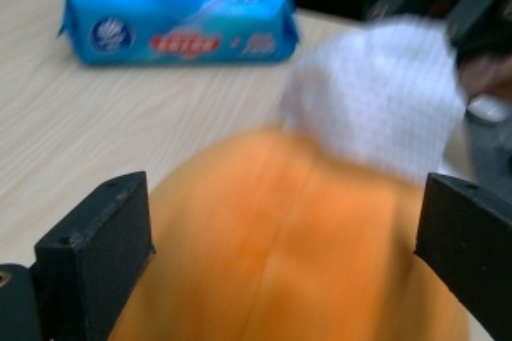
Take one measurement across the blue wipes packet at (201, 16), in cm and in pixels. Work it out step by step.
Actual size ≈ 19.5 cm
Opposite edges: (64, 16), (291, 16)
Size in the image = 291 − 64 = 227 px
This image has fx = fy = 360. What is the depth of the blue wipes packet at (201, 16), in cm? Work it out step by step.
Distance from the camera = focal length × actual size ÷ size in the image = 360 × 19.5 ÷ 227 = 30.9 cm
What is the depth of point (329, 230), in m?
0.11
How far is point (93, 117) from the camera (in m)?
0.28
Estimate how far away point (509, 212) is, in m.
0.07
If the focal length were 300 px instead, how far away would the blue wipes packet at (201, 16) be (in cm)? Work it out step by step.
Distance from the camera = focal length × actual size ÷ size in the image = 300 × 19.5 ÷ 227 = 25.8 cm
